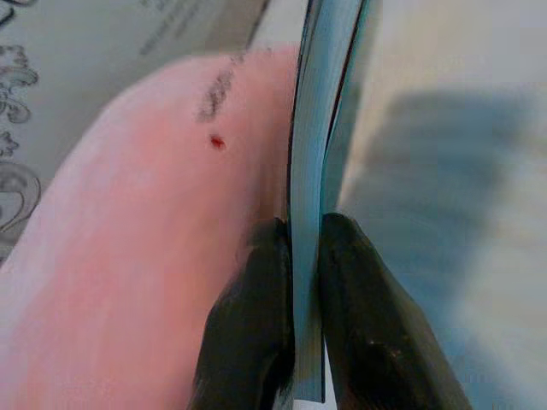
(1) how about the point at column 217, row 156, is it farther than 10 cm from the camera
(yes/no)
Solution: yes
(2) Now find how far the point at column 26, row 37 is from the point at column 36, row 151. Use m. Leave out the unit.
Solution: 0.145
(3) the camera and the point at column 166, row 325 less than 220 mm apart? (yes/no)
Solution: yes
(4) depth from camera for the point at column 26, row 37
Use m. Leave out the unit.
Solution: 0.396
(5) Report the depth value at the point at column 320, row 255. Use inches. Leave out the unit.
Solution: 3.1
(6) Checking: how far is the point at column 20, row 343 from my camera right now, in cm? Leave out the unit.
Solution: 17.2
